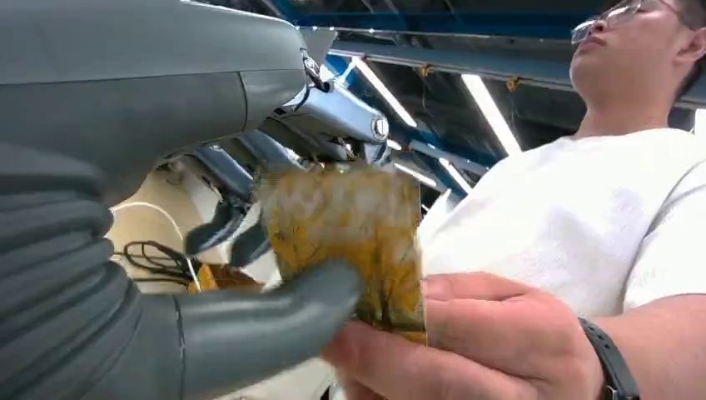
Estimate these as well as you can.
1. Checking: how far is the spot at pixel <668, 49> from my camera right now in cm? Just the number.
49.2
2. Along the viewing direction, how far away is the spot at pixel <614, 42> in cm? Just the number.
51.0
3. Please report the distance between the lens and the spot at pixel <669, 56>. (in cm) Just the number.
49.5
4. Quick one: depth of the spot at pixel <320, 383> in cm? Just the number.
53.1
5. So how far away from us is the spot at pixel <683, 23> in this picture in cm? Just the number.
48.4
6. Looking at this photo, is the spot at pixel <664, 37> or the spot at pixel <629, 207> farther from where the picture was taken?
spot at pixel <664, 37>
